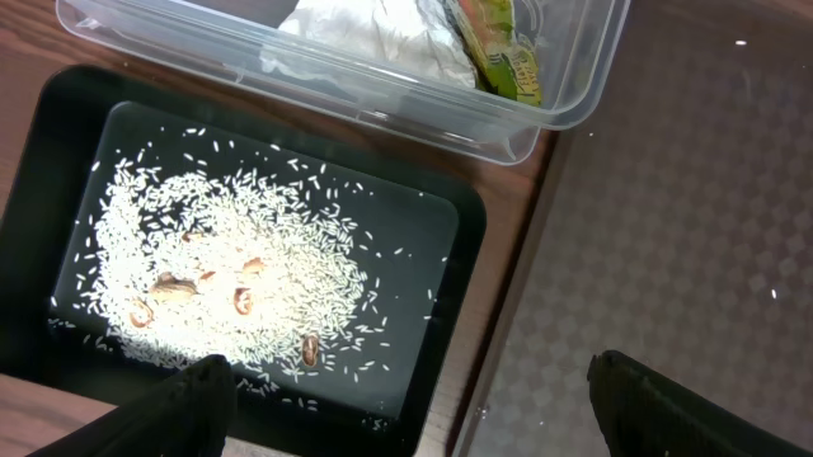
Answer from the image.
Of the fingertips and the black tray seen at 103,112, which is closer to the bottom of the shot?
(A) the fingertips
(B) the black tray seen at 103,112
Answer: A
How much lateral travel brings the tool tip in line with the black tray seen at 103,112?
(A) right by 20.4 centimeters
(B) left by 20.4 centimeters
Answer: B
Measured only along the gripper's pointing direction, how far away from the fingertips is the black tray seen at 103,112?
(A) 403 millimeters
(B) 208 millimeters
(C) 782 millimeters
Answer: B
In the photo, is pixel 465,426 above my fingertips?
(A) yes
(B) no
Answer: B
